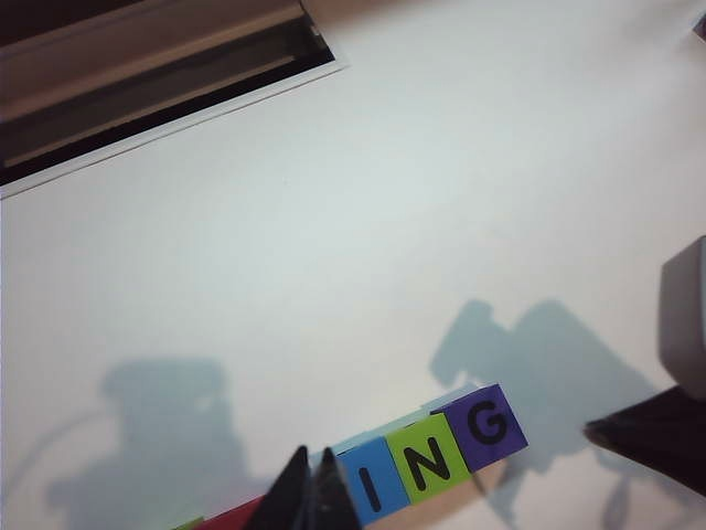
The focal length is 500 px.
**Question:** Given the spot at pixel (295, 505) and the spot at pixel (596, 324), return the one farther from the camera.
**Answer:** The spot at pixel (596, 324) is further away.

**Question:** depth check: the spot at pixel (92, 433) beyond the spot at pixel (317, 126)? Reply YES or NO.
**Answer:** NO

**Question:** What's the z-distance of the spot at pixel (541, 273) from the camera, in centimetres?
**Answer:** Approximately 48.3 cm.

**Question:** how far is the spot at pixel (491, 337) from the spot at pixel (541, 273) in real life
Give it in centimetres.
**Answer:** Around 8.2 cm.

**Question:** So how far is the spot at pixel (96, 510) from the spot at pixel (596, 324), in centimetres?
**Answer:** Estimated: 45.7 cm.

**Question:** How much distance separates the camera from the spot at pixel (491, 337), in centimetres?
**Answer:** Approximately 46.0 cm.

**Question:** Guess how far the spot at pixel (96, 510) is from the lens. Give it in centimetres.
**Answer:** Estimated at 39.9 cm.

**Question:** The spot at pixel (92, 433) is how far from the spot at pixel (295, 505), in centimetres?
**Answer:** roughly 41.1 cm

